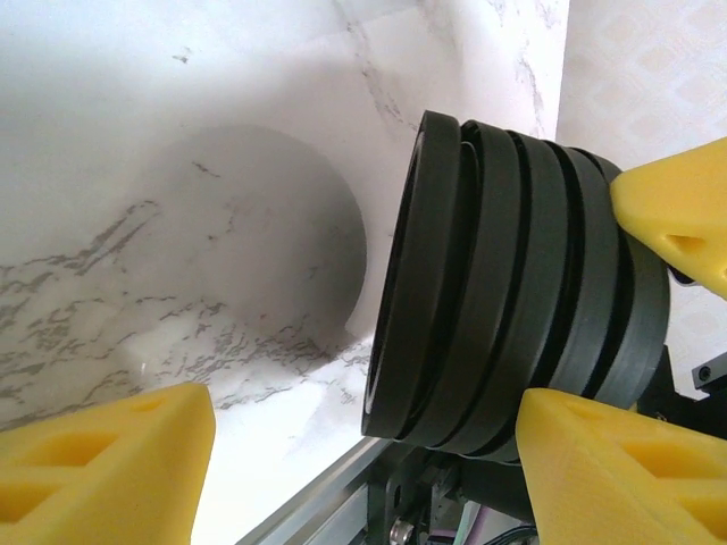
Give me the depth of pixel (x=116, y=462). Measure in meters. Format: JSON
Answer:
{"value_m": 0.061}
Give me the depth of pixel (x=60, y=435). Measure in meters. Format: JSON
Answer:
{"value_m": 0.069}
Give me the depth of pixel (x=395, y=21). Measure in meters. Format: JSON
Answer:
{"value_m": 0.165}
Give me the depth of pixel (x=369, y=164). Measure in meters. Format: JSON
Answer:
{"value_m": 0.163}
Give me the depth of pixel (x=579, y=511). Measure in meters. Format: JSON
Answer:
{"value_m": 0.069}
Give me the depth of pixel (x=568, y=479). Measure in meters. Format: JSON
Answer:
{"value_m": 0.072}
